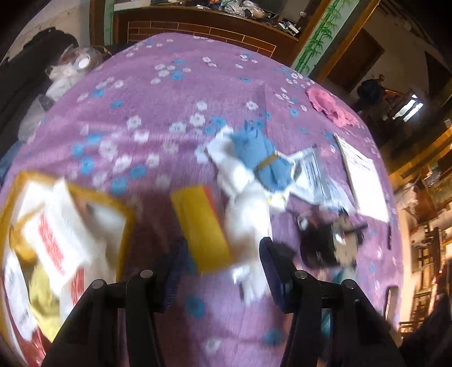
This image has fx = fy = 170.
Q: Tell me how far into the scene the white soft cloth sits, measured from the camera. Give it in centimeters. Just the number.
A: 14.3
Q: What does the yellow flat pack measure across? Give it in centimeters. Just the number.
A: 3.4
Q: Which object has the greater depth, the yellow flat pack or the yellow-rimmed tray?
A: yellow flat pack
Q: Estimate the real-world distance between the white soft cloth @ (249, 214) and the yellow-rimmed tray @ (124, 214). Give it in centimeters. Just the number.
A: 10.2
